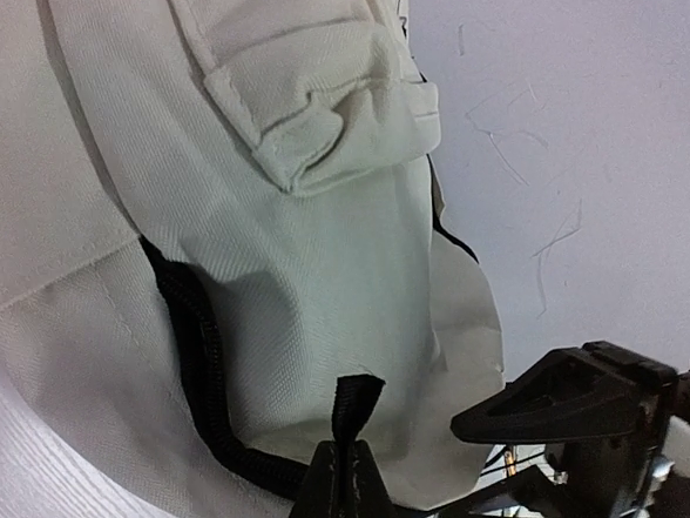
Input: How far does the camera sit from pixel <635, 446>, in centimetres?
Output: 13.2 centimetres.
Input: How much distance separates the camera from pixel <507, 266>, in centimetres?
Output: Roughly 61.7 centimetres.
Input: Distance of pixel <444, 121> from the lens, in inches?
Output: 21.6 inches from the camera.
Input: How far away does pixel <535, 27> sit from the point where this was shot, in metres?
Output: Around 0.440 metres.
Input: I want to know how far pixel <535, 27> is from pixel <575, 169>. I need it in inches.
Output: Roughly 8.3 inches in a straight line.
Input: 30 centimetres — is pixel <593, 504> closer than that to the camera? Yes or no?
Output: yes
